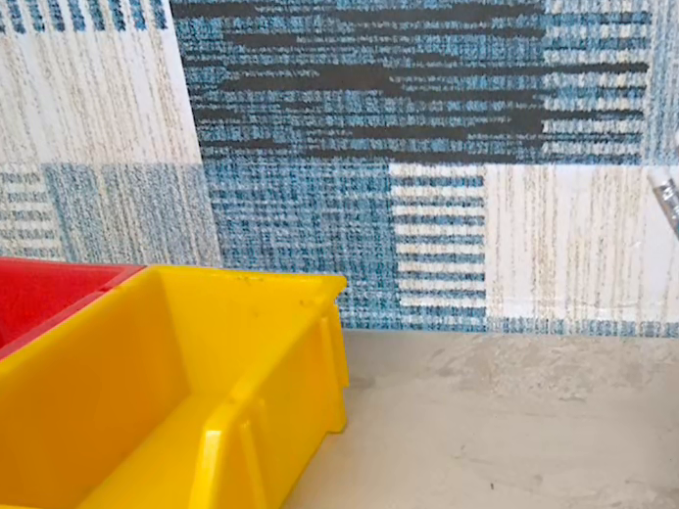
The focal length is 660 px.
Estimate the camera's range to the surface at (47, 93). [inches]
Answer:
The depth is 22.4 in.
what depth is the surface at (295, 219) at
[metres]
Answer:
Maybe 0.537 m.
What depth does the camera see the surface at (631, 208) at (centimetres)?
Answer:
About 45.0 cm.
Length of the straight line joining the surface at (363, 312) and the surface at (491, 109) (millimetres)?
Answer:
Looks like 180 mm.
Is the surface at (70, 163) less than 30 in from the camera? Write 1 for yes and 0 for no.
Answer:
1
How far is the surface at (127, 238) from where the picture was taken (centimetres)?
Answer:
Its depth is about 58.7 cm.
